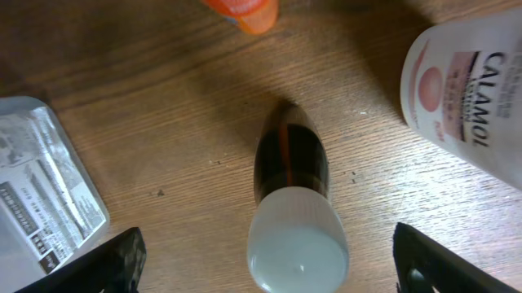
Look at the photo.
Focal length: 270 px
How far forward of the tool tip is the container at (53, 211), along the tool axis? Answer in a sentence. -> Counting only the direction the gripper points, the container at (53, 211) is ahead of the jaw tips by 52 mm.
Compute the lateral displacement of the container at (53, 211) from the center of the fingertips. Answer in a sentence. -> Measured left/right from the fingertips, the container at (53, 211) sits 122 mm left.
